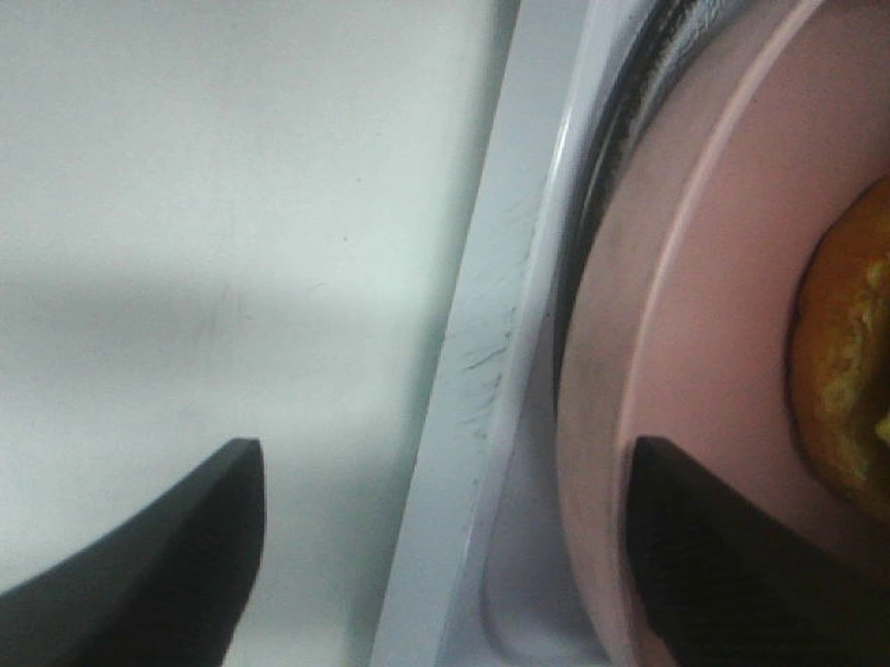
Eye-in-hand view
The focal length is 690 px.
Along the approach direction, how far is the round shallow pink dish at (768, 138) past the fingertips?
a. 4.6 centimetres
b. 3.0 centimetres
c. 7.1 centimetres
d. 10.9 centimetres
c

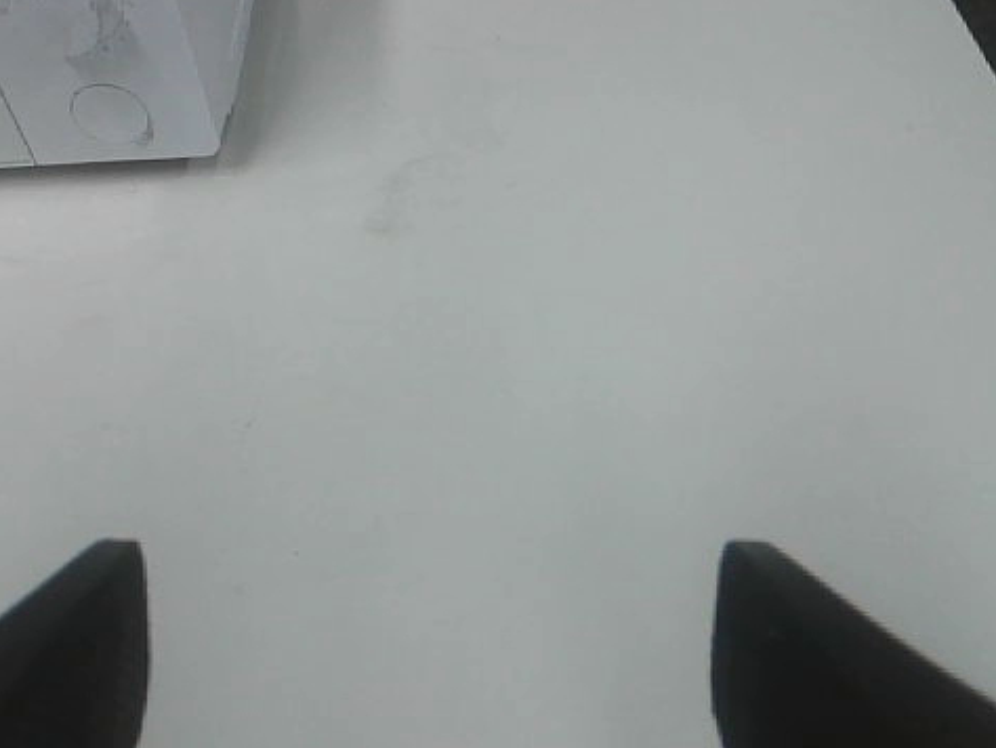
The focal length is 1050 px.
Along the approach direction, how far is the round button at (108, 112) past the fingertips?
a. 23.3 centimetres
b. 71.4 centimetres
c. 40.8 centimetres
c

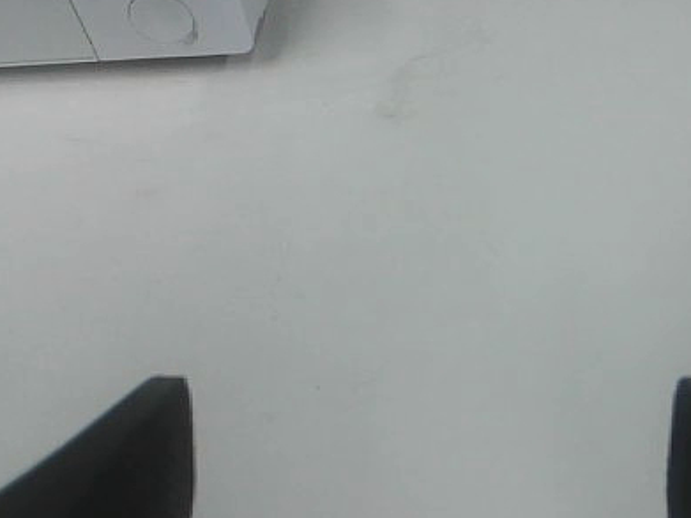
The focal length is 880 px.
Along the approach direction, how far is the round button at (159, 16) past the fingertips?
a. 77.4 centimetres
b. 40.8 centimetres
b

